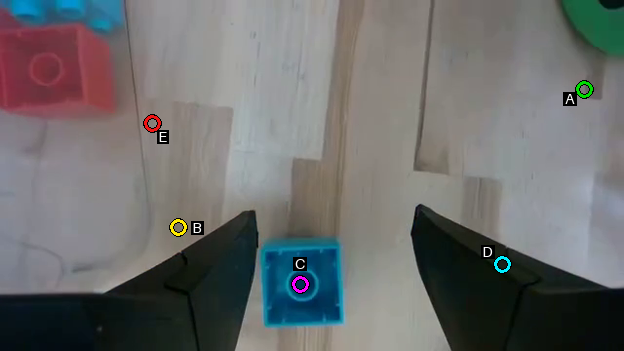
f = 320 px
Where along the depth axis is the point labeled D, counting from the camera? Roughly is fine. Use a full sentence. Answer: From the viewpoint of this photo, the point labeled D is 0.07 m away.
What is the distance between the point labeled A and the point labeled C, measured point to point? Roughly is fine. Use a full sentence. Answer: As the crow flies, the point labeled A to the point labeled C is 0.16 m.
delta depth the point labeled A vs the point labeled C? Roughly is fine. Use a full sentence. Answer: Along the viewing axis, the point labeled A lies beyond the point labeled C by 0.02 m.
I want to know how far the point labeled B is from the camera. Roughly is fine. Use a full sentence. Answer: Measured from the camera, the point labeled B is 0.15 m away.
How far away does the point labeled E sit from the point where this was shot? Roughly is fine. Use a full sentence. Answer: The camera sees the point labeled E at a depth of 0.15 m.
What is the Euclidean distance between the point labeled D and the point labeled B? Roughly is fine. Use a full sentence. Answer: The point labeled D and the point labeled B sit about 0.13 m from each other.
